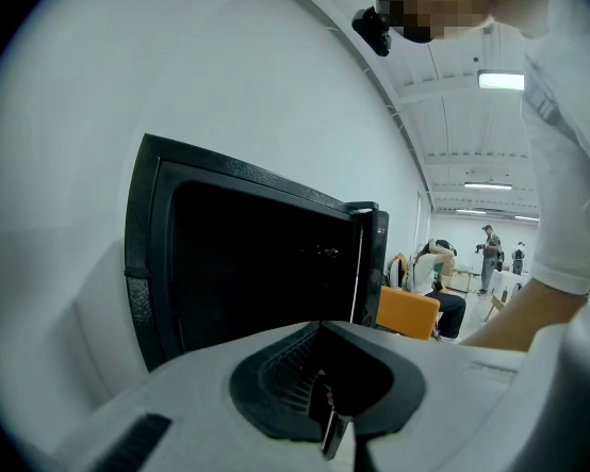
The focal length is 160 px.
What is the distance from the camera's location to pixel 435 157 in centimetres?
240.6

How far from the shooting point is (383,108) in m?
1.512

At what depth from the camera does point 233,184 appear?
0.152 meters

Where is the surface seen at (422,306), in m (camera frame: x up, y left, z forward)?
(-0.608, -1.096, 1.066)

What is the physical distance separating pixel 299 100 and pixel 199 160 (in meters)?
0.900

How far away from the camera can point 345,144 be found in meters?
1.019

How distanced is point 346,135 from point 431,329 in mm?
1753

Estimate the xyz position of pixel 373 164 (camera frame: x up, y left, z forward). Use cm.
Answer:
(67.1, -70.5, 131.4)

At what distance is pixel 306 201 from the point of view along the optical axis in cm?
22.0

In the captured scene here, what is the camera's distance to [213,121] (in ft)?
1.595

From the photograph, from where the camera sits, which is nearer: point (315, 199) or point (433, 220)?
point (315, 199)

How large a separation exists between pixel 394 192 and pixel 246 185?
2.099 m

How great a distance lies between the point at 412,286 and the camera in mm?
1292

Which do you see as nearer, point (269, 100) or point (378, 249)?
point (378, 249)

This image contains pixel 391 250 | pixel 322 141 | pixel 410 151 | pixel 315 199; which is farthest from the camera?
pixel 410 151

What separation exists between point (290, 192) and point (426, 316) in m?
1.592

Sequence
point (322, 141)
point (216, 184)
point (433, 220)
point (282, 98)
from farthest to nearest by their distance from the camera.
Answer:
1. point (433, 220)
2. point (322, 141)
3. point (282, 98)
4. point (216, 184)

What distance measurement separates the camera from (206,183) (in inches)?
5.31

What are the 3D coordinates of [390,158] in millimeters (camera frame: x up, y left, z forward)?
(953, -1112, 1628)

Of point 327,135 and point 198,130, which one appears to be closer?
point 198,130

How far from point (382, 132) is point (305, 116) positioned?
1.269 metres

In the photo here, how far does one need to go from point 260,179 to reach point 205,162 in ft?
0.194

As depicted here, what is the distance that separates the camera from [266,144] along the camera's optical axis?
643 millimetres
